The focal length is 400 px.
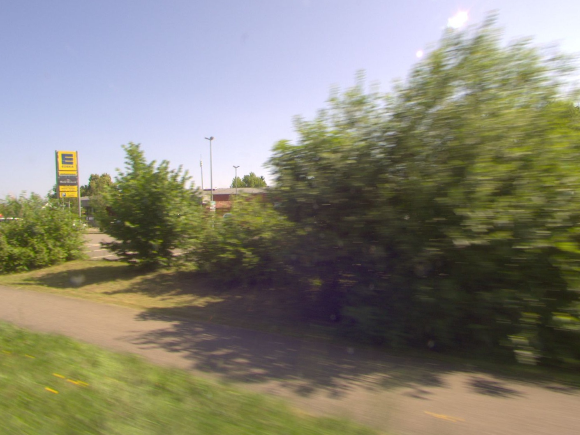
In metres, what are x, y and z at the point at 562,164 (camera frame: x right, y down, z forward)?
(3.10, -0.58, 4.68)

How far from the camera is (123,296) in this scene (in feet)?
29.9

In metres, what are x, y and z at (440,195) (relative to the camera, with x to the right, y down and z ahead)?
(1.80, -0.26, 4.90)

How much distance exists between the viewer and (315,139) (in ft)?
24.9

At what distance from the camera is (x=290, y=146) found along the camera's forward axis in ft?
24.9

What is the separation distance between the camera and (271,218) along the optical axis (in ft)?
30.2

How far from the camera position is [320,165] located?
21.9 ft

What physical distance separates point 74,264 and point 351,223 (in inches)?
455

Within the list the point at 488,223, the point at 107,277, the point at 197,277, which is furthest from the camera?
the point at 107,277

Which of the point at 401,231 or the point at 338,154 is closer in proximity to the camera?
the point at 401,231

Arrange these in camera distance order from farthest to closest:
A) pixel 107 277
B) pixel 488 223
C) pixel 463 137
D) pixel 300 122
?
pixel 107 277 > pixel 300 122 > pixel 488 223 > pixel 463 137

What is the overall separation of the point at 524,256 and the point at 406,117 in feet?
7.83

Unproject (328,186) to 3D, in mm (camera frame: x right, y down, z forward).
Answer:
(592, -455, 6274)

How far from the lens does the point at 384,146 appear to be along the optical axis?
6.24 meters

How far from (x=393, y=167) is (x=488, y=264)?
2007 mm

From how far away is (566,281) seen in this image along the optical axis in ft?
16.8

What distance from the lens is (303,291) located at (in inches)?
298

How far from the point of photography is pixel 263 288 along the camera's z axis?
902 cm

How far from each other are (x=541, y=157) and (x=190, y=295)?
699 cm

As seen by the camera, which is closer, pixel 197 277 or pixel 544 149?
pixel 544 149

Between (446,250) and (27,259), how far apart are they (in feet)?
45.4

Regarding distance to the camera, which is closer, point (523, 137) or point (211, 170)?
point (523, 137)

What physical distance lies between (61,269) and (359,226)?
37.3 feet
